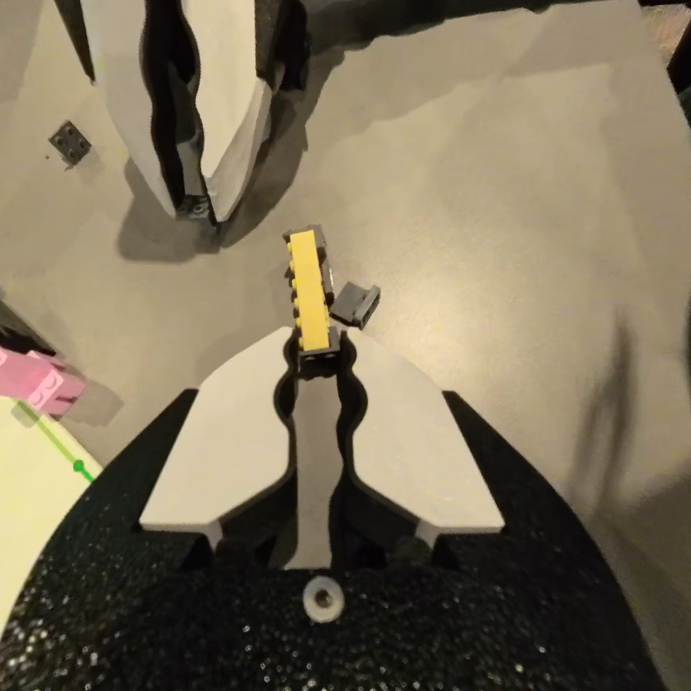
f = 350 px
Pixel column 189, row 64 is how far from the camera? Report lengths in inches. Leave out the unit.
6.4
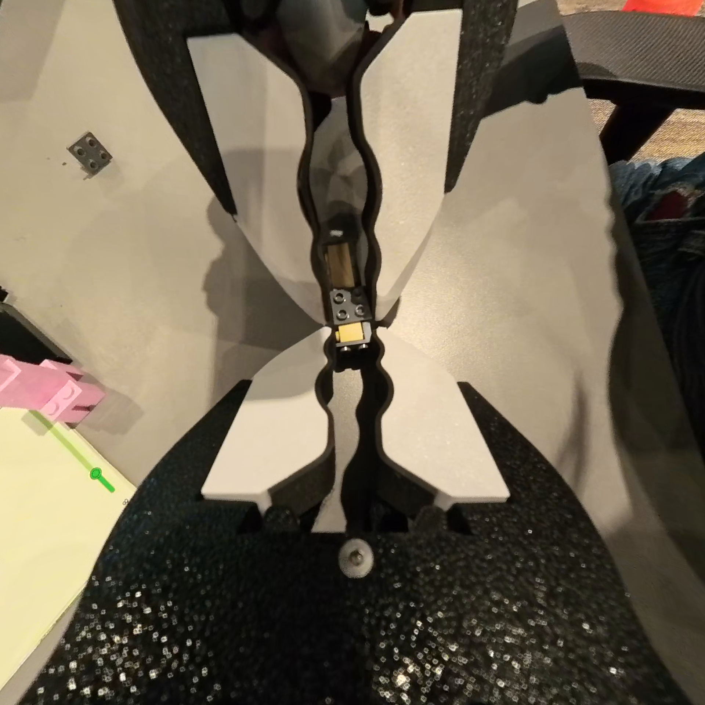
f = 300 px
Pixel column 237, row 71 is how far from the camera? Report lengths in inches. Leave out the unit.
3.0
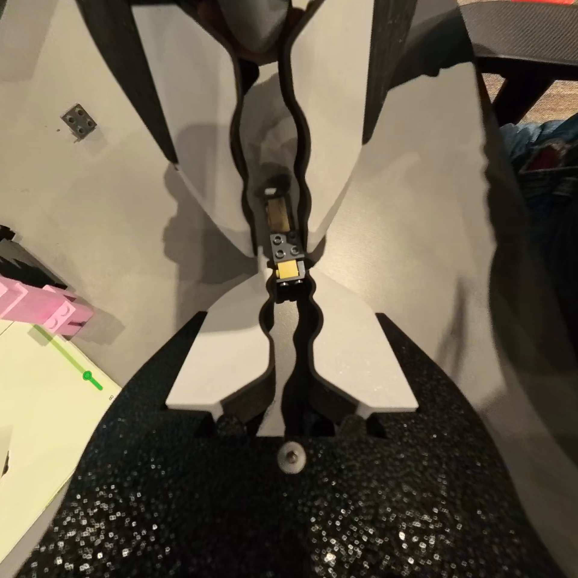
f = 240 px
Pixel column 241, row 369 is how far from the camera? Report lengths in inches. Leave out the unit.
2.8
